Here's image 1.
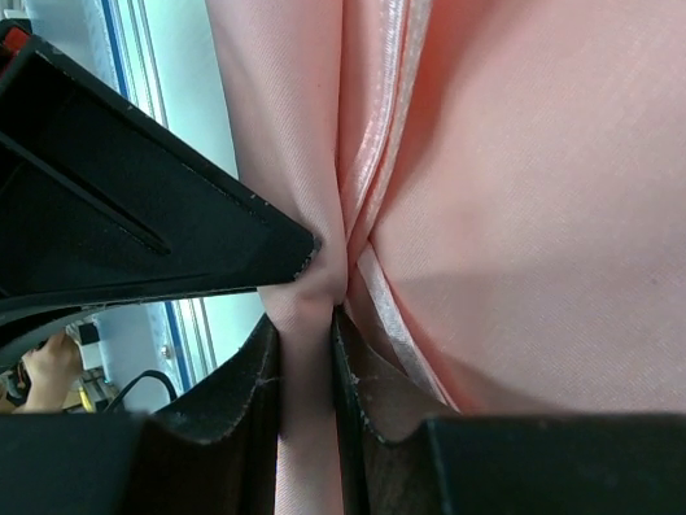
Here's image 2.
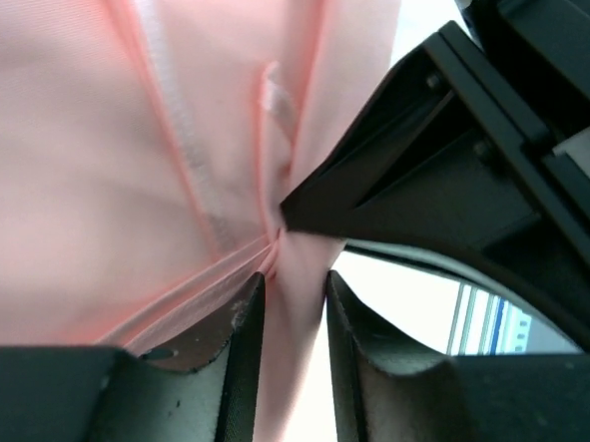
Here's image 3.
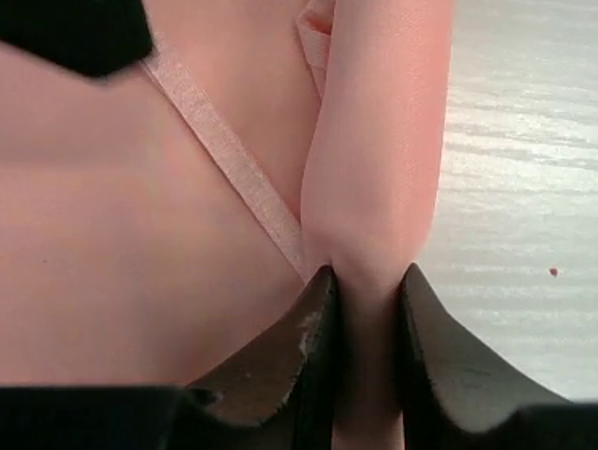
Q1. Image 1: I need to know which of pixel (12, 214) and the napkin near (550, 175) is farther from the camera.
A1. Of pixel (12, 214) and the napkin near (550, 175), the camera is farther from pixel (12, 214).

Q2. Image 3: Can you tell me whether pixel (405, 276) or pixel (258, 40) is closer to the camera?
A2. Of pixel (405, 276) and pixel (258, 40), the shallower in depth is pixel (405, 276).

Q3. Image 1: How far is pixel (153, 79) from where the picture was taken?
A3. Pixel (153, 79) is at a depth of 262 mm.

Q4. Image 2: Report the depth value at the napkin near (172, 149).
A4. The napkin near (172, 149) sits 131 mm from the camera.

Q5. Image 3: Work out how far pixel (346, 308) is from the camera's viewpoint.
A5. The estimated depth of pixel (346, 308) from the camera is 138 mm.

